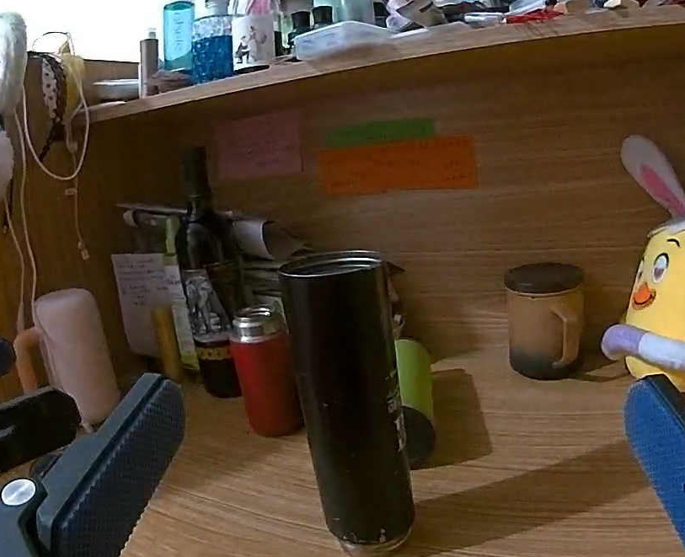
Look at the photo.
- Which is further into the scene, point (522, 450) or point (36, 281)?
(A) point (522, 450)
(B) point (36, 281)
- B
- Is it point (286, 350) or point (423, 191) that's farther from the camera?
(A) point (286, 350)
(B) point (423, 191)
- B
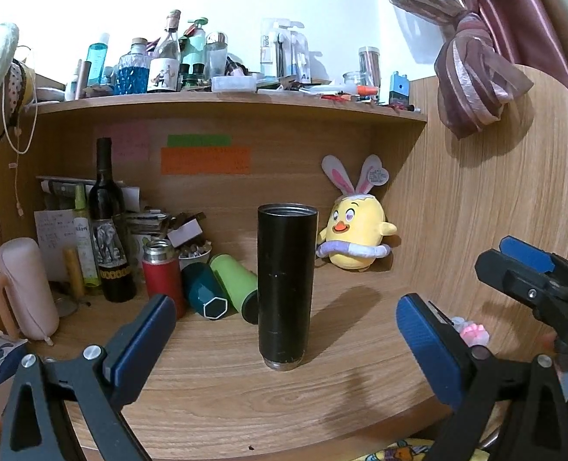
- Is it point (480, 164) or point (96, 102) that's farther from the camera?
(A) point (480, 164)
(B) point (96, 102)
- A
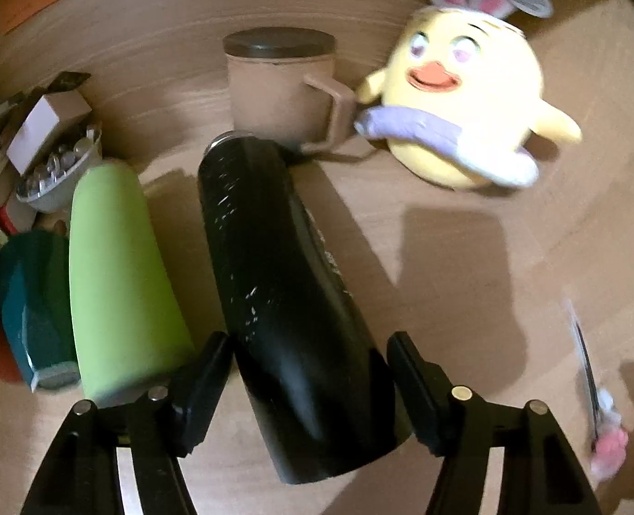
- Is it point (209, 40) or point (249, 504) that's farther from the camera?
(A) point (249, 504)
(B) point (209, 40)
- B
